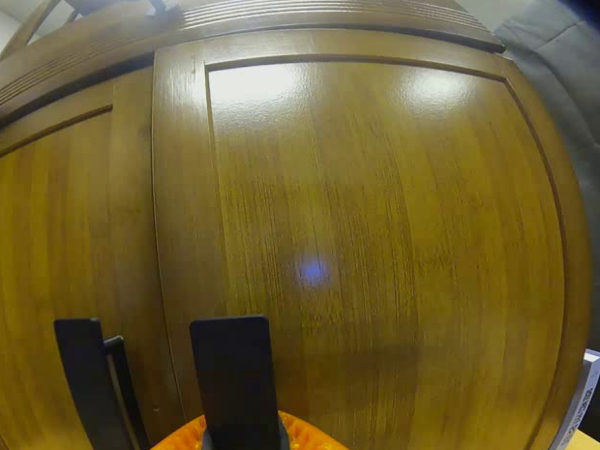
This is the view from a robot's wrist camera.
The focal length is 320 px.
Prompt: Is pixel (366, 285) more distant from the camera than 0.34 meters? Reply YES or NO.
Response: NO

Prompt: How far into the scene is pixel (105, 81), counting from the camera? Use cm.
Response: 17.7 centimeters

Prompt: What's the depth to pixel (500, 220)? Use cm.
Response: 15.6 centimeters

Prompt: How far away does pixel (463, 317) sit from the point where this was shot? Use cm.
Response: 14.6 centimeters

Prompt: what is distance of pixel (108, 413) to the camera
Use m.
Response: 0.097 meters

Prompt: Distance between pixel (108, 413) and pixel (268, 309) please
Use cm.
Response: 10.0 centimeters

